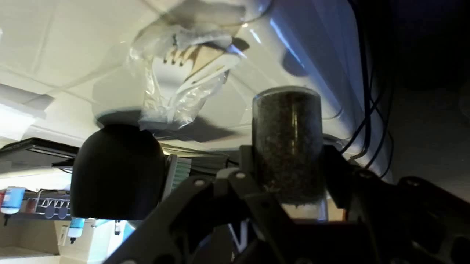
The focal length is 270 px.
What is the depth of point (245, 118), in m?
0.281
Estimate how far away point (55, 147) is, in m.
0.398
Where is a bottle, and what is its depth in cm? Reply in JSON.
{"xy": [288, 121], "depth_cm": 14.5}
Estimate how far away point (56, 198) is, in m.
1.184
